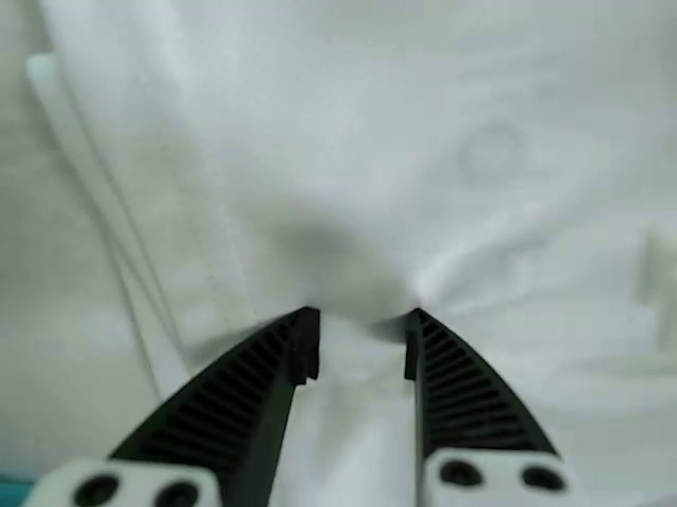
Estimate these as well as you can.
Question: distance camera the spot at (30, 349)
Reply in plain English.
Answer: From the lens, the spot at (30, 349) is about 134 millimeters away.

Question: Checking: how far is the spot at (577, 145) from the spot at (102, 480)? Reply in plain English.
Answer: The spot at (577, 145) and the spot at (102, 480) sit about 126 millimeters from each other.

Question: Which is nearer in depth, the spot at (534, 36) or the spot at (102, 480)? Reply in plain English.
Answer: Checking the spot at (534, 36) against the spot at (102, 480), the one with less depth is the spot at (102, 480).

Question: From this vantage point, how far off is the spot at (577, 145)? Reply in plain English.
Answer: The depth of the spot at (577, 145) is 123 millimeters.

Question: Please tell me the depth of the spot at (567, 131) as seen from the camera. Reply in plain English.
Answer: Measured from the camera, the spot at (567, 131) is 122 millimeters away.

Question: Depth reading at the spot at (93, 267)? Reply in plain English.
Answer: From the viewpoint of this photo, the spot at (93, 267) is 129 millimeters away.

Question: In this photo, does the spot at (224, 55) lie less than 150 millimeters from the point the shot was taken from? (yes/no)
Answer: Yes.

